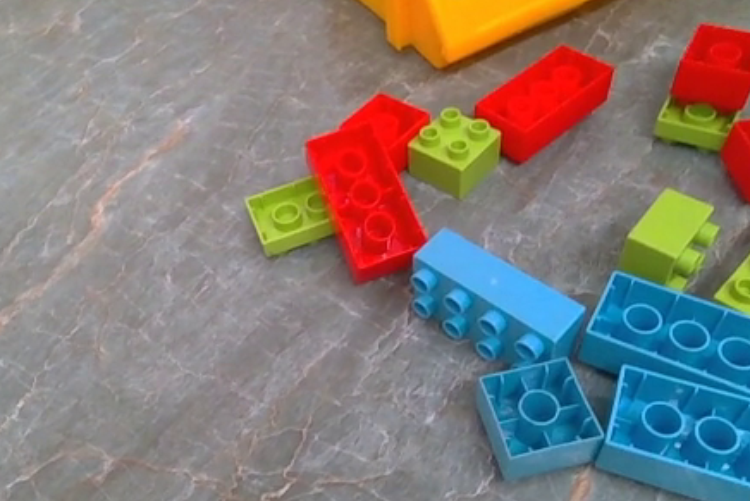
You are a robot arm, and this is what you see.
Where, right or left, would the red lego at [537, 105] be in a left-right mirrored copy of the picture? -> left
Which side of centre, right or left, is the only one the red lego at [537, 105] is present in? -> right
